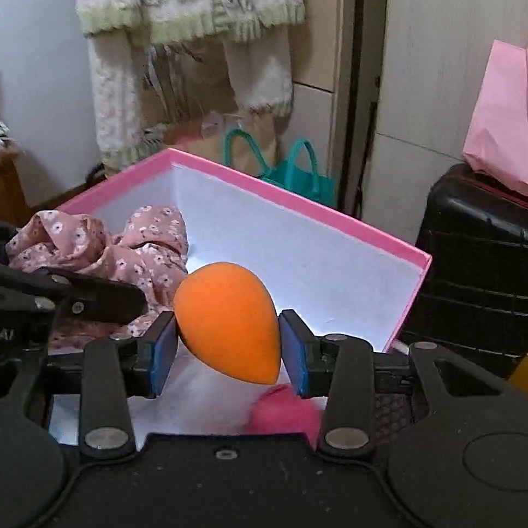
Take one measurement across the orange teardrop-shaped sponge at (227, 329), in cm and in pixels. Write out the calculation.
Actual span ≈ 4.1 cm
Edges: (215, 262), (237, 378)
Apparent span = √((237 − 215)² + (378 − 262)²) = 118 px
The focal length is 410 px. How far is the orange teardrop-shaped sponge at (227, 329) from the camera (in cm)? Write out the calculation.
Distance from the camera = focal length × actual span / apparent span = 410 × 4.1 / 118 = 14.2 cm
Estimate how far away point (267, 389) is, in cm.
21.7
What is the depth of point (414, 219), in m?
0.984
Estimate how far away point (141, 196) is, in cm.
29.8
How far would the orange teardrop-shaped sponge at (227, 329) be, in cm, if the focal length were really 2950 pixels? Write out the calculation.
Distance from the camera = focal length × actual span / apparent span = 2950 × 4.1 / 118 = 102.5 cm
